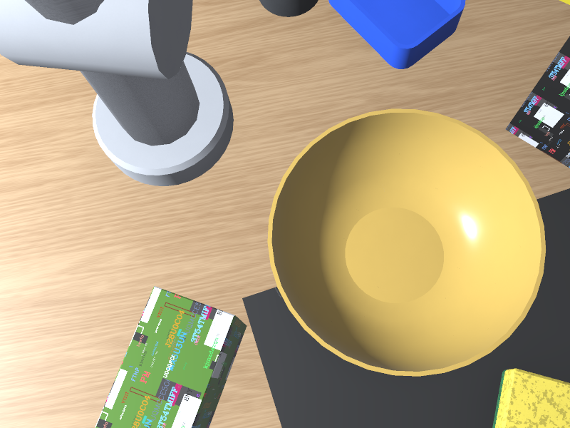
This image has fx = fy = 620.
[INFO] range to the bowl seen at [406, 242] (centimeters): 49.7
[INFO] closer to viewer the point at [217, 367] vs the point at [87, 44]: point at [87, 44]
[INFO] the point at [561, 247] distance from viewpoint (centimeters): 49.2
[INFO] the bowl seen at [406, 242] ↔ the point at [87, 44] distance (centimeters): 28.3
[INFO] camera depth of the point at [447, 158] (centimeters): 48.2
